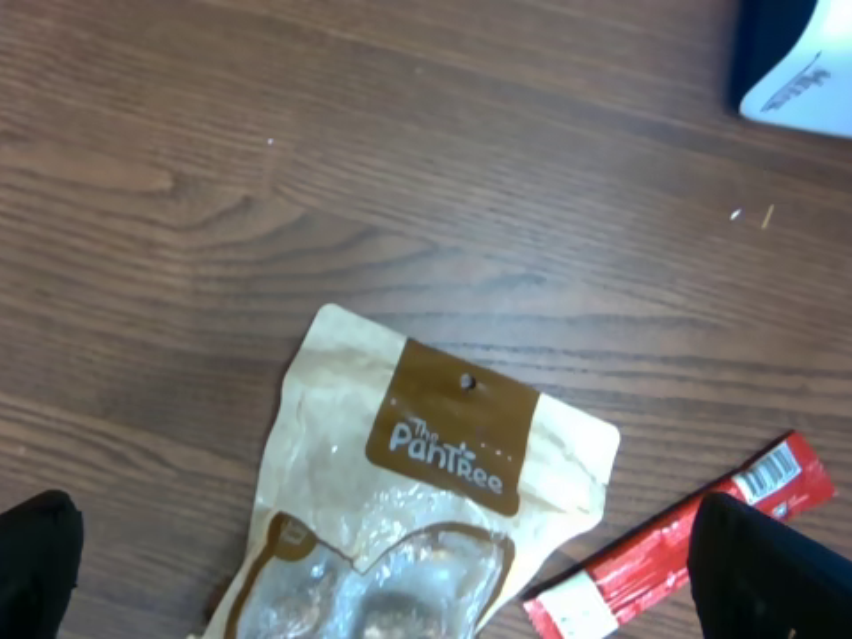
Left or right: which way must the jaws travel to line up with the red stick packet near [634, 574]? Right
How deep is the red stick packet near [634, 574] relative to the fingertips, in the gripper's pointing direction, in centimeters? 11.7 cm
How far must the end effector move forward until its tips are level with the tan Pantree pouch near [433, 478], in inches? 4.7 in
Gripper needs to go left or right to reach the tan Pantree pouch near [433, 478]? Right
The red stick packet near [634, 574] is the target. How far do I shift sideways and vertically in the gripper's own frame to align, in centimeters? Right by 12.0 cm, down by 15.1 cm
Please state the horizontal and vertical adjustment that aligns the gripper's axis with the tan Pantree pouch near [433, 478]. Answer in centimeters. Right by 2.4 cm, down by 9.5 cm
